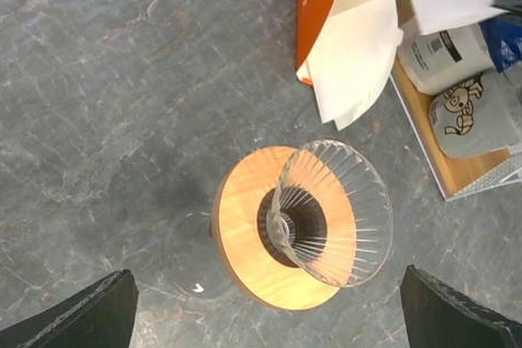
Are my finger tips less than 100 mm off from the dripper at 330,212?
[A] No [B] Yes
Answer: A
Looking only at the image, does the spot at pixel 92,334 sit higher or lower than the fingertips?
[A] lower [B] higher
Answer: A
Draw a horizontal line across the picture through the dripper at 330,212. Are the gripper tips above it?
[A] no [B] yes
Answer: A
